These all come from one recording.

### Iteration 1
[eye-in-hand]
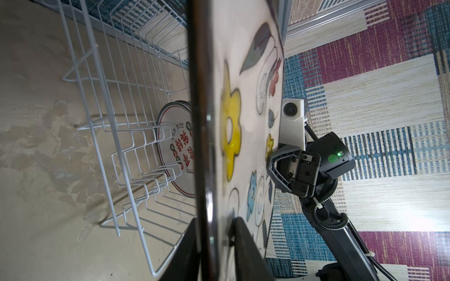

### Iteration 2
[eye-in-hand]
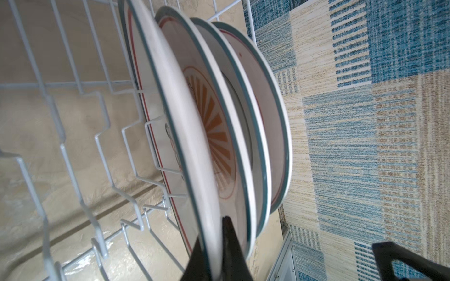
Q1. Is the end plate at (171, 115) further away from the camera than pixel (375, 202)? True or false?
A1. False

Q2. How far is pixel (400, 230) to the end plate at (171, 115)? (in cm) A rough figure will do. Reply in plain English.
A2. Estimated: 61 cm.

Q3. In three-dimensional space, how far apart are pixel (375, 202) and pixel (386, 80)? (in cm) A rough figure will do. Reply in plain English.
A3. It comes to 28 cm.

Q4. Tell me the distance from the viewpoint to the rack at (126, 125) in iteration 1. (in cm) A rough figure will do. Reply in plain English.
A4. Its depth is about 34 cm.

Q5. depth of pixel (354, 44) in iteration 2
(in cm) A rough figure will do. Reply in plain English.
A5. Somewhere near 37 cm.

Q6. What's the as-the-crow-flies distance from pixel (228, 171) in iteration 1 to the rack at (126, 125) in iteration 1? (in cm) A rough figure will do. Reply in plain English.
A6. Just about 34 cm.

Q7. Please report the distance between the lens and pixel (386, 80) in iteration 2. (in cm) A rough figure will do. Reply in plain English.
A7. Estimated at 36 cm.

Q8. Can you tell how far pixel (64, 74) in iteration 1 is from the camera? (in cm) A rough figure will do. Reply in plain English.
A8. I'd say 24 cm.

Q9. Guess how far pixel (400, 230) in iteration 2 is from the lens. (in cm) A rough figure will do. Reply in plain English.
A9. The camera is 42 cm from pixel (400, 230) in iteration 2.

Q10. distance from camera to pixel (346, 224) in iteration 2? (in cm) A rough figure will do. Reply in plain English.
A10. Pixel (346, 224) in iteration 2 sits about 49 cm away.

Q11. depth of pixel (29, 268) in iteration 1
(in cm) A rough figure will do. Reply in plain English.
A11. 18 cm.

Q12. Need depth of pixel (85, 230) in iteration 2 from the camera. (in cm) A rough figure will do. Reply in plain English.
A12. The depth is 17 cm.

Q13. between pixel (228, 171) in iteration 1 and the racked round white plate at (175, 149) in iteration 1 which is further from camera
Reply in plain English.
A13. The racked round white plate at (175, 149) in iteration 1 lies farther out.

